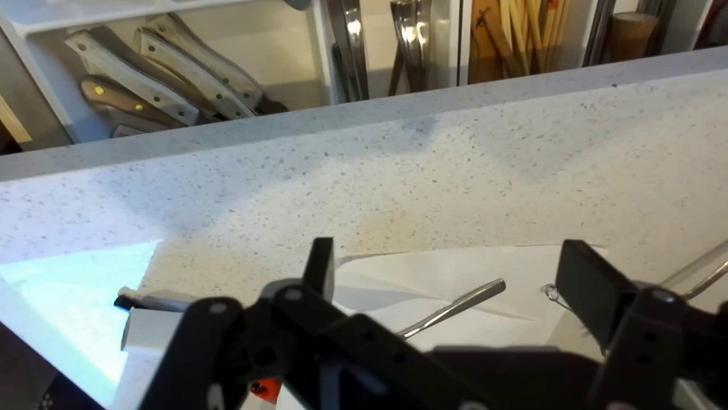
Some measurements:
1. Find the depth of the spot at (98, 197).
It's about 29.8 centimeters away.
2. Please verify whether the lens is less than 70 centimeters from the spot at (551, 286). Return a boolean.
True
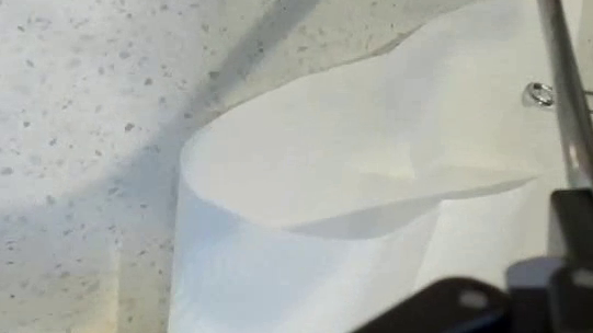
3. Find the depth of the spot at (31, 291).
It's about 34.6 centimeters away.
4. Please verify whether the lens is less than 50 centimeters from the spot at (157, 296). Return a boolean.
True
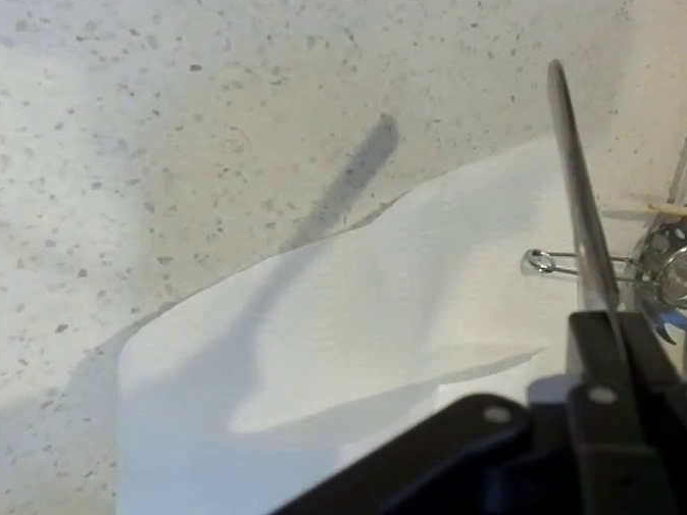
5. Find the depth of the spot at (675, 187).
It's about 48.6 centimeters away.
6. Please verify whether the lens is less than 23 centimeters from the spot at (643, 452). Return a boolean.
True
